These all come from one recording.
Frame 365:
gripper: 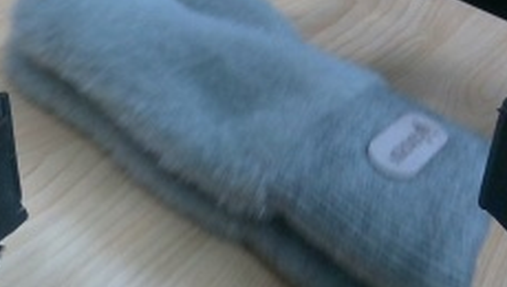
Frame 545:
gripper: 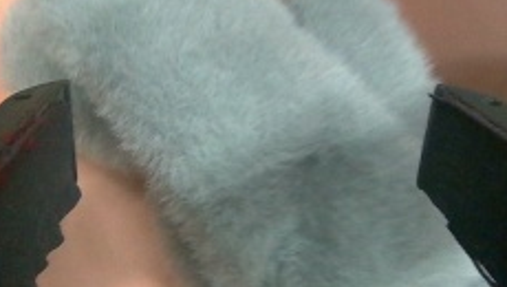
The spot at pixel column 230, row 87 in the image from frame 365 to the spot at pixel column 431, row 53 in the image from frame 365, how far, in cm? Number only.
20.8
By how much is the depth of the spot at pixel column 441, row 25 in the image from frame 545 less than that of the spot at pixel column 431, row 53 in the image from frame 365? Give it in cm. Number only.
16.6
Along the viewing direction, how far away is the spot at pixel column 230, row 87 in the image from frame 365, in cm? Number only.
19.3
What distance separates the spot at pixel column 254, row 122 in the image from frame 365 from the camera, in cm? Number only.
18.7
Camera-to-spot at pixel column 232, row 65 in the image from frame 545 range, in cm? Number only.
12.8
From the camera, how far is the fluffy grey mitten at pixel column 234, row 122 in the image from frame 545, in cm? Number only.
12.3
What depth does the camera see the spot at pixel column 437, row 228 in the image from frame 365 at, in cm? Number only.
16.2
